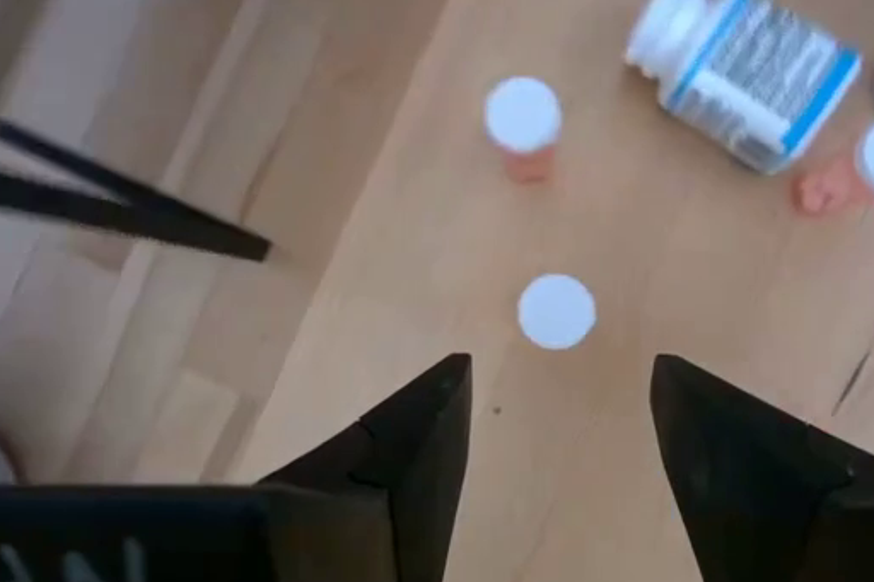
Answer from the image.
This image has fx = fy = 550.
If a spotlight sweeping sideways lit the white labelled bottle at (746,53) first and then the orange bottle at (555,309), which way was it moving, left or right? Left
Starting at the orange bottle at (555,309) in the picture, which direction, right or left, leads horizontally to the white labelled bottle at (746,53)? Right
